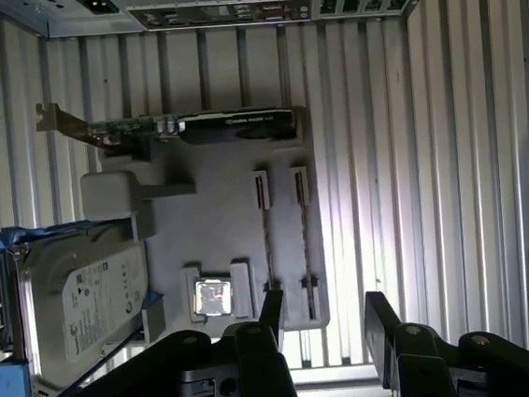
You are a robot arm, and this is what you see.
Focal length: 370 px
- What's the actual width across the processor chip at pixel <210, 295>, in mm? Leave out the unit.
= 35
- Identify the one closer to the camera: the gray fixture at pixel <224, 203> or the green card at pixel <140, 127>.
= green card
